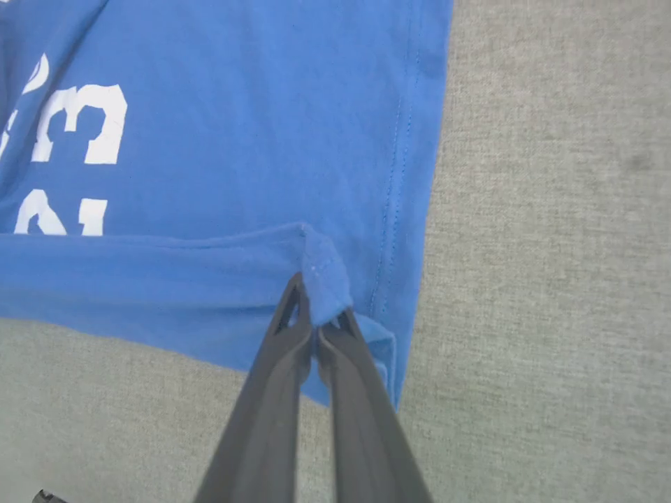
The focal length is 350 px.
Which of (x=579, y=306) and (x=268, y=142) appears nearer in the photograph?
(x=579, y=306)

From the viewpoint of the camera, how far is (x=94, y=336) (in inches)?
7.37

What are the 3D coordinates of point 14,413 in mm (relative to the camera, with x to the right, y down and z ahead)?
(-224, 114, 213)

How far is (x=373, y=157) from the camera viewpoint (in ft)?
0.495

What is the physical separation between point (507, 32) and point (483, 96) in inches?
1.15

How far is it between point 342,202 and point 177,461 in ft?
0.516

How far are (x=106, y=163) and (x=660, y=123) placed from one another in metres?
0.259

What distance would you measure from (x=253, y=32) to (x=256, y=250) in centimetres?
12.2

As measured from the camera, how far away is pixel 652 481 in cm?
11.9

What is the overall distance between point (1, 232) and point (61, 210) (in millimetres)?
59

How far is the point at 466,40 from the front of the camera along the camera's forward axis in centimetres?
14.9

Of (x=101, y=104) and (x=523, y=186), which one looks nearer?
(x=523, y=186)

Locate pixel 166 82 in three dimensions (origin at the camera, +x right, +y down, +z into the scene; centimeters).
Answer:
(-9.8, -9.8, 18.9)

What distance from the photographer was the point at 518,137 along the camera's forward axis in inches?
5.43

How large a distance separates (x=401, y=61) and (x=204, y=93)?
0.104m

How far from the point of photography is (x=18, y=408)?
0.211 metres

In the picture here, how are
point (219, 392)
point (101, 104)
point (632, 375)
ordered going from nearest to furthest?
point (632, 375), point (219, 392), point (101, 104)

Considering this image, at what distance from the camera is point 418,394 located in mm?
140

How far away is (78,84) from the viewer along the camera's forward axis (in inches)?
8.21

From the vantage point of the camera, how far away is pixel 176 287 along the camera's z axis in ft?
0.510

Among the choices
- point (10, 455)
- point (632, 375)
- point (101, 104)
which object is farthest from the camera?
point (10, 455)

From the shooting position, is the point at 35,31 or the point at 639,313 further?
the point at 35,31

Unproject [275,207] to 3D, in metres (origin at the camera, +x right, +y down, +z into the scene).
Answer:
(-0.029, -0.021, 0.161)
